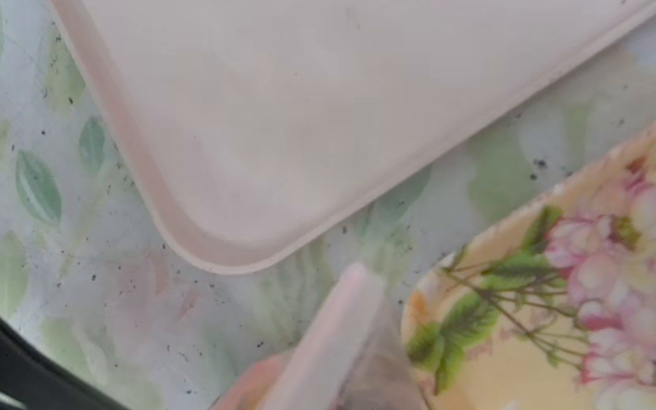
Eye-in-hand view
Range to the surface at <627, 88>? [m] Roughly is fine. about 0.19 m
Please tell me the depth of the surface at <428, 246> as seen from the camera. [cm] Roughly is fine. about 19 cm
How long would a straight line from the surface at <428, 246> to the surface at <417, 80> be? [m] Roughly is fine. about 0.05 m
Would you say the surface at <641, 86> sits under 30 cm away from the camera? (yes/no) yes
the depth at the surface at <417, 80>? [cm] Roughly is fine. about 20 cm
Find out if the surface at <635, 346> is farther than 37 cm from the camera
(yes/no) no
